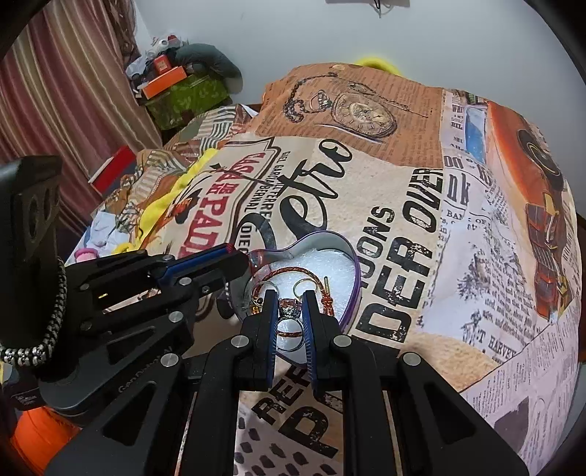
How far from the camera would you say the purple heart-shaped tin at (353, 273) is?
15.7 cm
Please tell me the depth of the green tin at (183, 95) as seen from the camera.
108.9 cm
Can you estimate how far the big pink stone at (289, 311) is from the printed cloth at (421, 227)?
15.3 cm
